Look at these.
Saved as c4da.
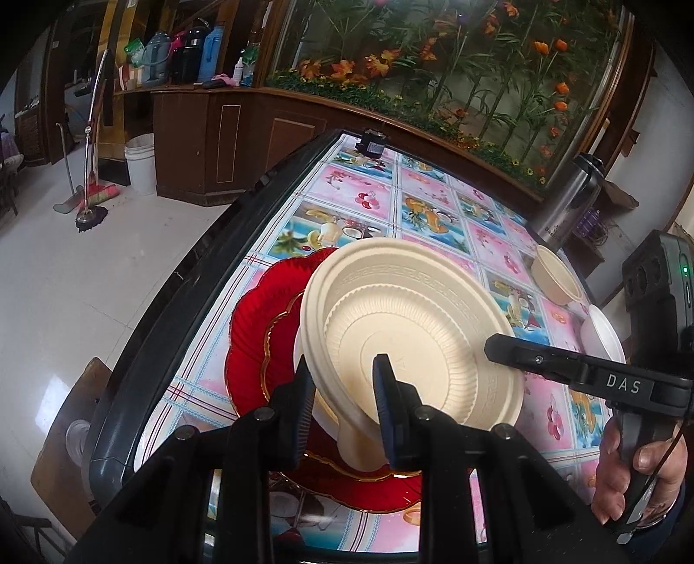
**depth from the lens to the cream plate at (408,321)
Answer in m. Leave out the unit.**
0.184

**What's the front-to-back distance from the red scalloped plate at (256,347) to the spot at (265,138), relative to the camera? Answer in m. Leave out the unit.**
1.067

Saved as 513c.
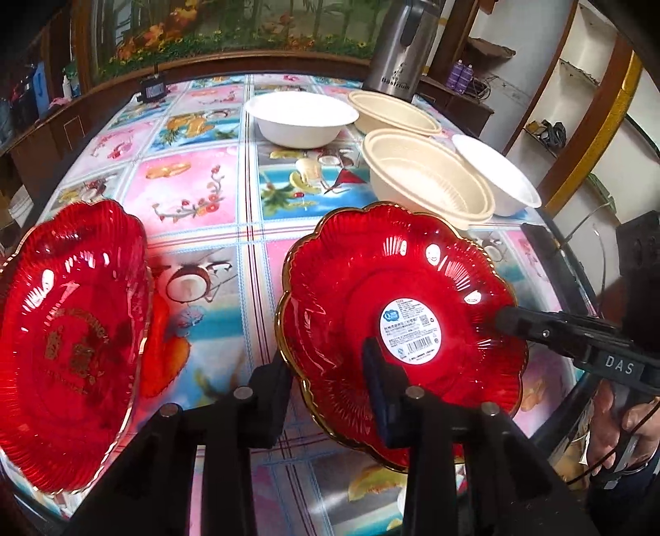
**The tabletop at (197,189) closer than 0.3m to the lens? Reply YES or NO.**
YES.

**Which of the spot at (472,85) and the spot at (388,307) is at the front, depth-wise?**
spot at (388,307)

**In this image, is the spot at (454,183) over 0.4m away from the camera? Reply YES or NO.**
NO.

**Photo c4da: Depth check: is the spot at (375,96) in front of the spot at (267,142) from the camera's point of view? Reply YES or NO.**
YES.

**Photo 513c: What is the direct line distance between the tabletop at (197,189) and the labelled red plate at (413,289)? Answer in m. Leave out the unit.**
0.206

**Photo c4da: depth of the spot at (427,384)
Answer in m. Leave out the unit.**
0.160

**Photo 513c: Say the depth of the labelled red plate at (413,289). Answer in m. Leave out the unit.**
0.169

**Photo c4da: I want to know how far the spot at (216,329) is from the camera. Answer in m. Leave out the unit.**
0.193

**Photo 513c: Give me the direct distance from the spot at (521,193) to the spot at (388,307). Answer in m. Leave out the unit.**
0.306

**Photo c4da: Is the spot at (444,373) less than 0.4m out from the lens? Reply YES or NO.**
YES.

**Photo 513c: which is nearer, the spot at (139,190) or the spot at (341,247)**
spot at (341,247)

